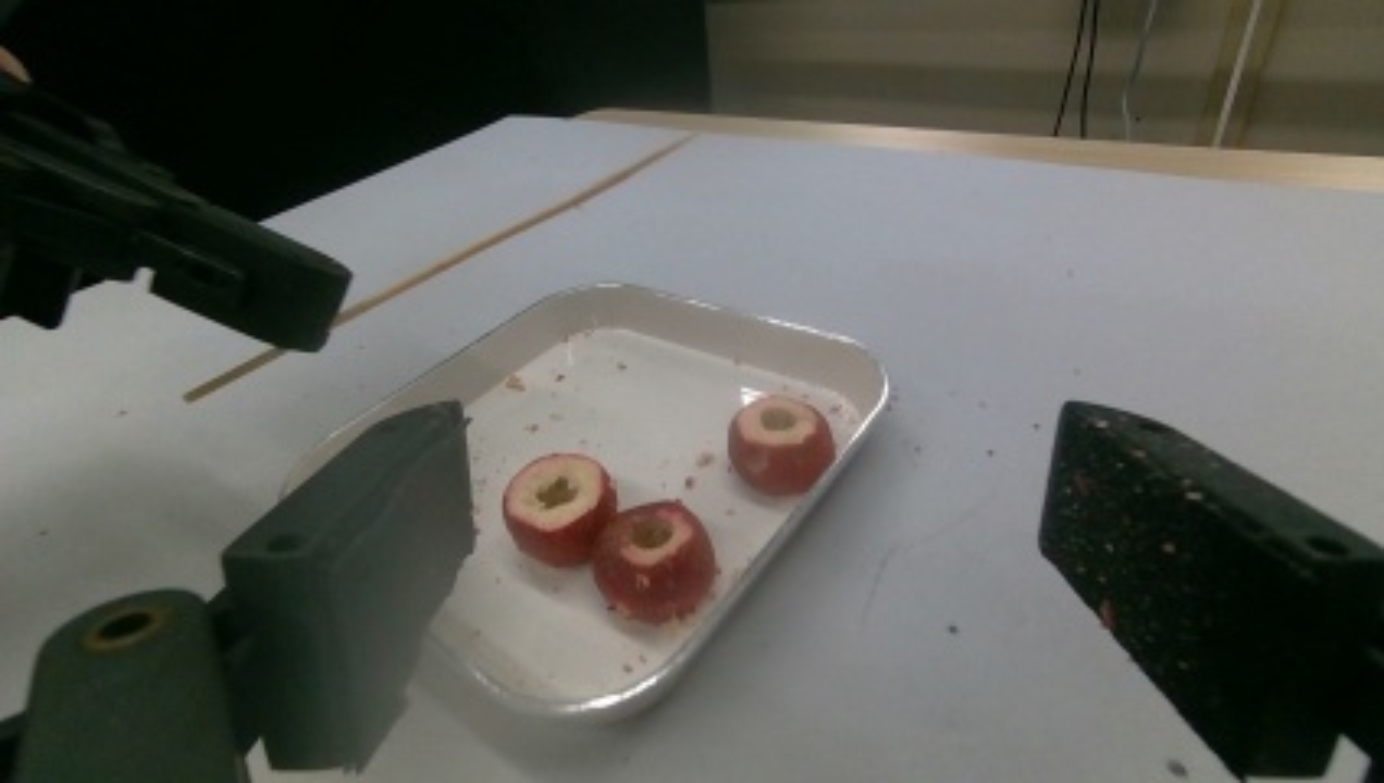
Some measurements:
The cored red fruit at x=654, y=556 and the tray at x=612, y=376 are 10.9 centimetres apart.
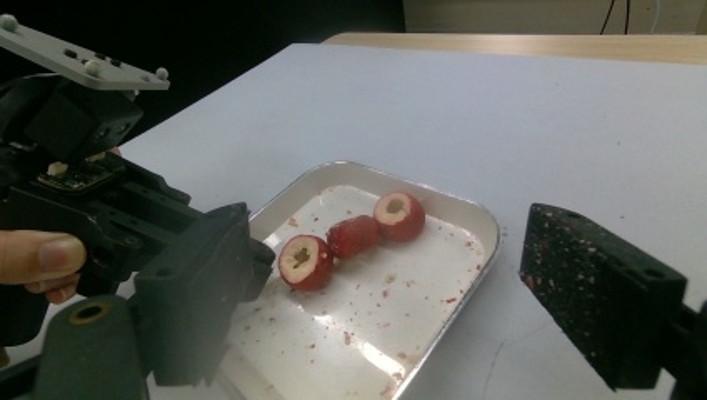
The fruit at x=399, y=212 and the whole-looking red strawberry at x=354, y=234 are 3.0 centimetres apart.
